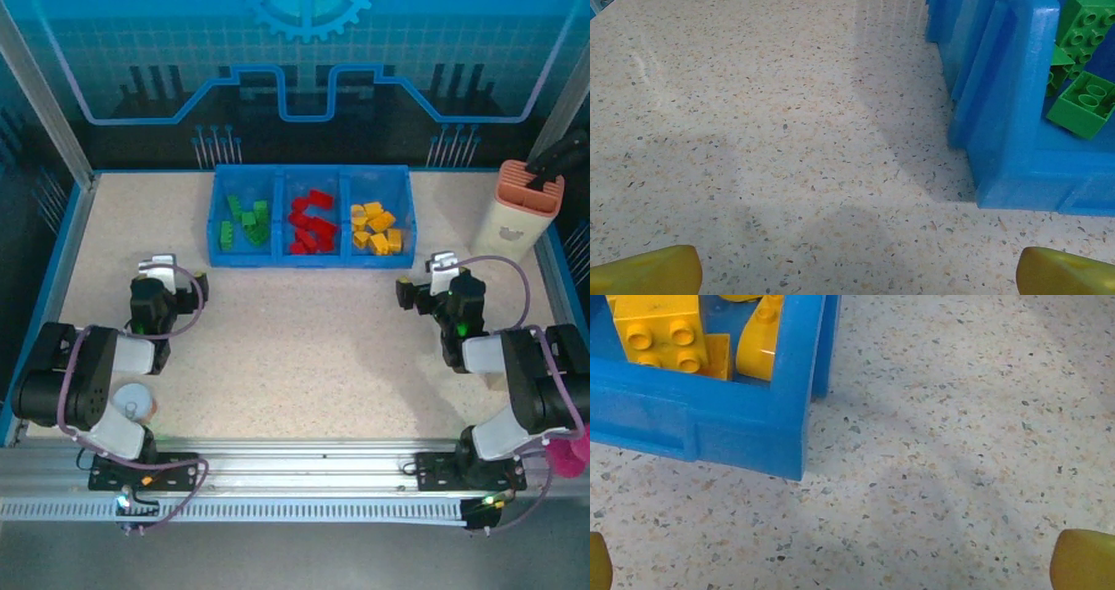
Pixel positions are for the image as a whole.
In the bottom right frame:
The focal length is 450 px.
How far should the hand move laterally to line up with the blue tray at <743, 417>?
left: 1 in

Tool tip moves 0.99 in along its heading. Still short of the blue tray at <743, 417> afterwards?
yes

